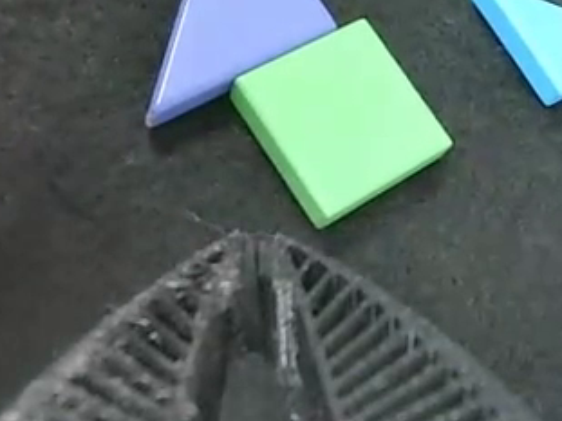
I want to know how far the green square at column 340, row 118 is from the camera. About 17.1 cm from the camera.
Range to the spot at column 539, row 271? 18.1 cm.
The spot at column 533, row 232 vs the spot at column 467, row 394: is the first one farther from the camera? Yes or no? yes
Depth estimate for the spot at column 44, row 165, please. 16.3 cm or so.
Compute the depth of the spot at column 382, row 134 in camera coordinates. It's 17.2 cm away.
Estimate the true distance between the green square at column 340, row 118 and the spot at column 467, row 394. It comes to 8.4 cm.
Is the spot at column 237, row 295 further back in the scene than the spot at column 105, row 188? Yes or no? no
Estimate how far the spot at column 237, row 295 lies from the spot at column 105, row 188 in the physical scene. Around 5.1 cm.
